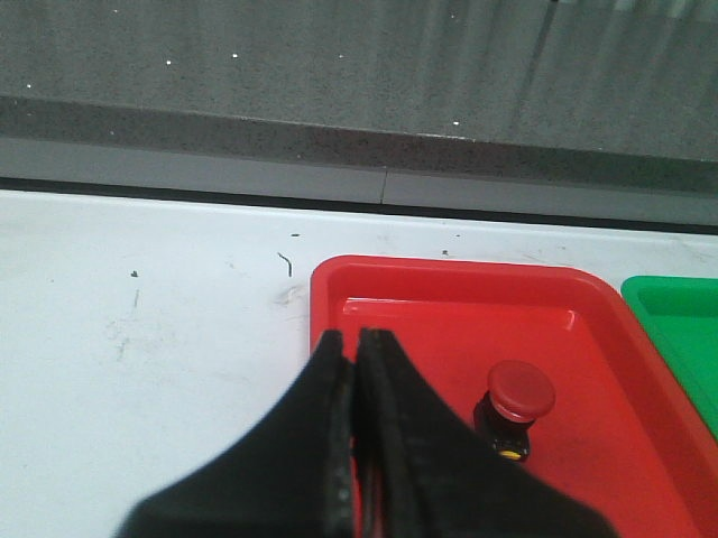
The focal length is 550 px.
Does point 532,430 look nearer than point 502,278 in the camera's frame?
Yes

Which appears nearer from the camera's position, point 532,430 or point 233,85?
point 532,430

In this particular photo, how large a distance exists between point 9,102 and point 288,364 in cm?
33.8

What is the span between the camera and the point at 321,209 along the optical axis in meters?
0.59

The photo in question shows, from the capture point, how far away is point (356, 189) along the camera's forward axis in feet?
1.87

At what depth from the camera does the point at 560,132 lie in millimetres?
570

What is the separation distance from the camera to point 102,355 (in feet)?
1.28

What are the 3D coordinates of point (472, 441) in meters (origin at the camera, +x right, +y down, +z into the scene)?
(0.016, 0.027, 0.077)

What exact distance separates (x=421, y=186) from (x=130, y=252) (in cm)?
28.7

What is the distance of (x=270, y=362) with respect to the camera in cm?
40.3

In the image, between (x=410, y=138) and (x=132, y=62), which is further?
(x=132, y=62)

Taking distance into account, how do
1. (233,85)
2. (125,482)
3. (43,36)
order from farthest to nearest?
1. (43,36)
2. (233,85)
3. (125,482)

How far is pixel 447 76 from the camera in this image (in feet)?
2.17

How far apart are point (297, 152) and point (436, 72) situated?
0.24 metres

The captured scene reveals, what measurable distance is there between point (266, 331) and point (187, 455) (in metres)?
0.11

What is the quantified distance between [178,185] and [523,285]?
1.133ft

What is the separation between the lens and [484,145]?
1.751 feet

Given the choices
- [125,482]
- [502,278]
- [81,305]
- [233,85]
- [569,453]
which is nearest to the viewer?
[125,482]

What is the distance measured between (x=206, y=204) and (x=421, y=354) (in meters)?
0.27

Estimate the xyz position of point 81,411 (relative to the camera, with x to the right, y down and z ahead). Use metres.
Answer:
(-0.177, 0.107, 0.353)

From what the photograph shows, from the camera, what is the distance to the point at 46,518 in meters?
0.30

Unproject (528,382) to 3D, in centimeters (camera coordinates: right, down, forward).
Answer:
(9.7, 8.0, 31.8)

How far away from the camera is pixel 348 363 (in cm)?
11.2
